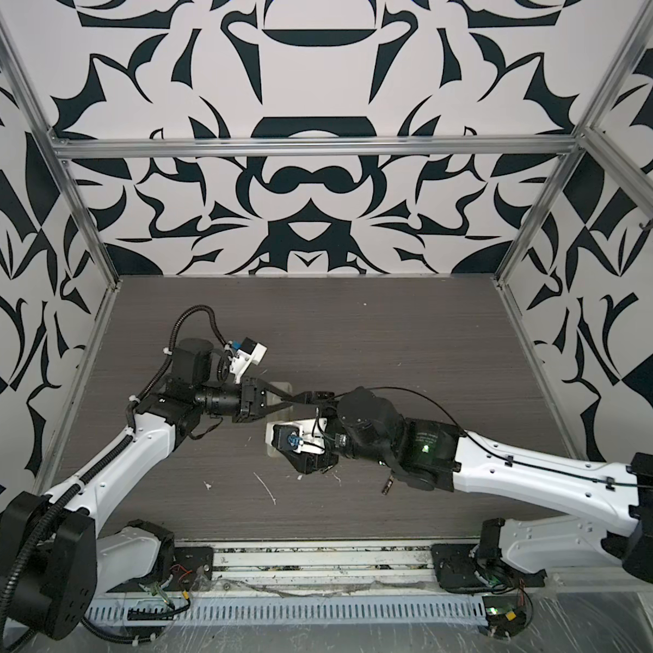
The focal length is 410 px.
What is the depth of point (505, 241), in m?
1.191
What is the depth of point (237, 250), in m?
1.201
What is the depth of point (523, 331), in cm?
117.1
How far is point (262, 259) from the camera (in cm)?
122.7
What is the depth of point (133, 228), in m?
1.142
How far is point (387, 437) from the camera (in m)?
0.532
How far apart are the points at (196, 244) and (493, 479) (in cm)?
95.5
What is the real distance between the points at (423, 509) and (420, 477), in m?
0.377
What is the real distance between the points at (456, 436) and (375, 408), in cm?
11.2
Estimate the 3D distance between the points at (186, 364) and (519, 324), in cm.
98.7
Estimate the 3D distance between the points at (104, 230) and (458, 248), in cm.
101.0
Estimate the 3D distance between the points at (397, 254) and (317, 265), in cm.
23.9
